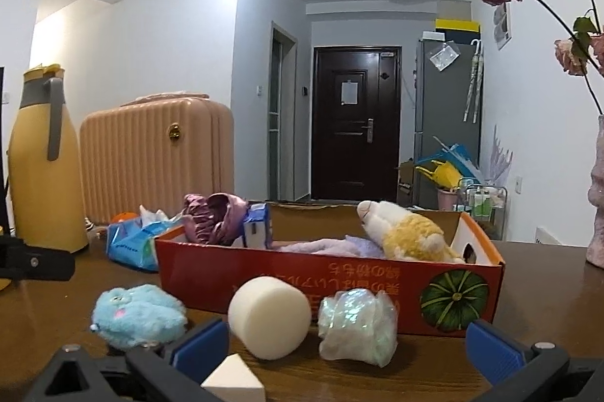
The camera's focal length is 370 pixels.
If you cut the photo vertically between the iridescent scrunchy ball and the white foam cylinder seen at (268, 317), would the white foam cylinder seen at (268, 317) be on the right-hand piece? No.
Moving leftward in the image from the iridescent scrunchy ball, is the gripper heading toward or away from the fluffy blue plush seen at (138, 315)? Toward.
